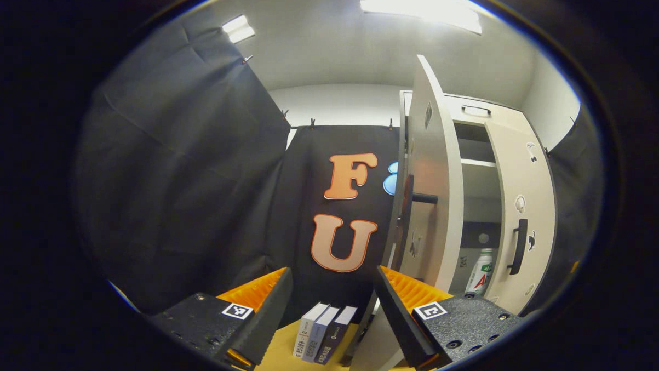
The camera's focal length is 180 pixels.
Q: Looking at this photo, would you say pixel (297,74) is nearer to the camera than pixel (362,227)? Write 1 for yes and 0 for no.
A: 0
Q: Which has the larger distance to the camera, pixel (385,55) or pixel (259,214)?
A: pixel (385,55)
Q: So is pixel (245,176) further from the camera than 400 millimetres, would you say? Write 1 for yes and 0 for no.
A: 1
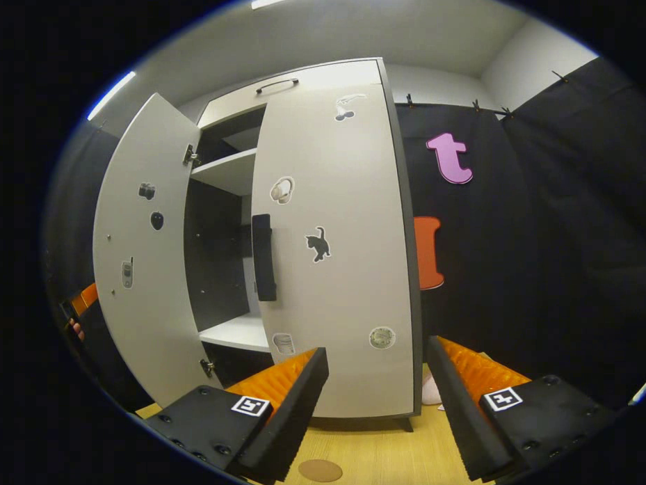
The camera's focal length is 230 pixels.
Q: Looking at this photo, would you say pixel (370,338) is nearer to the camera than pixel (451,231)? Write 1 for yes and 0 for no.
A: 1
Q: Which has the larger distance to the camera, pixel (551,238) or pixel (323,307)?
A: pixel (551,238)
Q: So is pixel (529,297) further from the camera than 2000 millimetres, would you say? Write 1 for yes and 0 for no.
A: 0
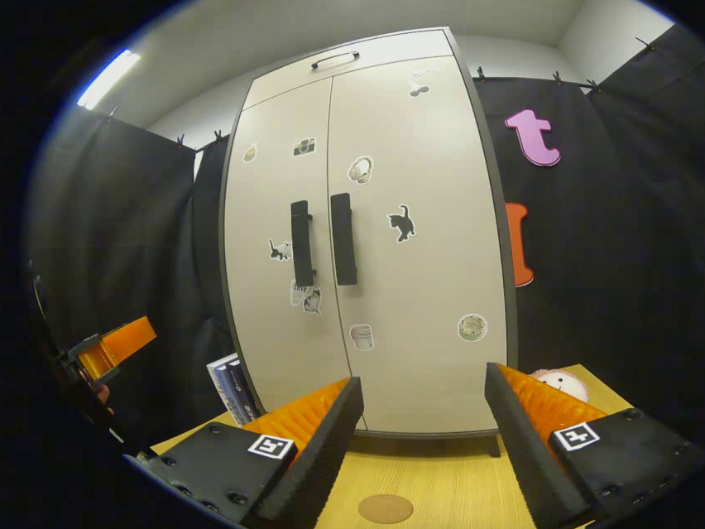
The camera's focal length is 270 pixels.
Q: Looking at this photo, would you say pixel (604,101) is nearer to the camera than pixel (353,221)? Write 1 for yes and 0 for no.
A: 0
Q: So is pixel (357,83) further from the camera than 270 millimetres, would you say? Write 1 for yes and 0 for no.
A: 1
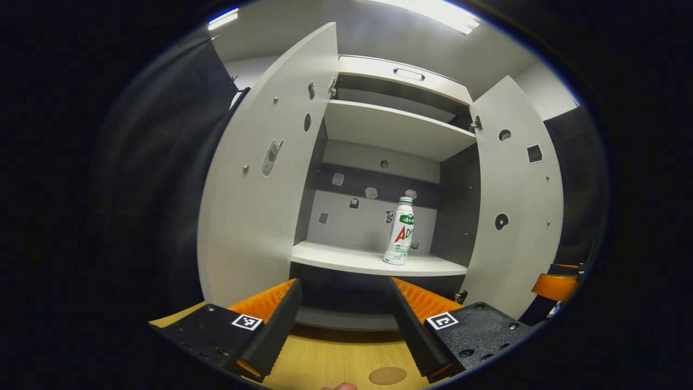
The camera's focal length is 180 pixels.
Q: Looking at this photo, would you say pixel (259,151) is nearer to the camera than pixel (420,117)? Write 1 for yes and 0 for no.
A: 1
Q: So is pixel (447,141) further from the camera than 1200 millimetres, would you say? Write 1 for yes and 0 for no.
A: 0
